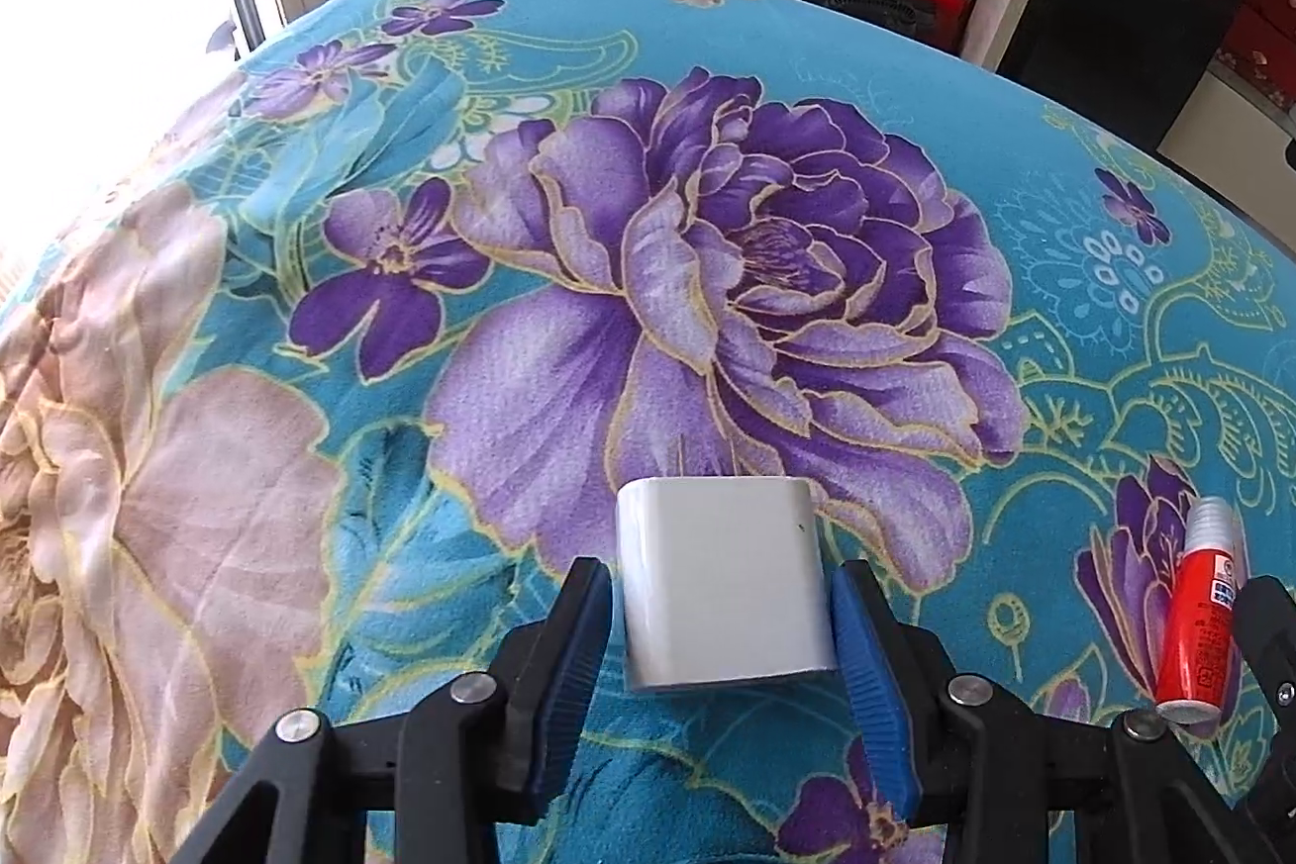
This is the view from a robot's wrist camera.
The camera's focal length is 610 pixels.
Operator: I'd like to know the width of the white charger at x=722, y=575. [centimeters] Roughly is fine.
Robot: about 4 cm
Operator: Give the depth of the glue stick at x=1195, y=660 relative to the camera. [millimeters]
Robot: about 126 mm
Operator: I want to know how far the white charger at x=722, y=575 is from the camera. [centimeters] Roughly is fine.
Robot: about 11 cm
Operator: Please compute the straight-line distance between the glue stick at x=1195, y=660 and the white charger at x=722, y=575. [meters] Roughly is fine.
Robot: about 0.15 m
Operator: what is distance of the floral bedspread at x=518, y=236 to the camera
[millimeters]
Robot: about 178 mm
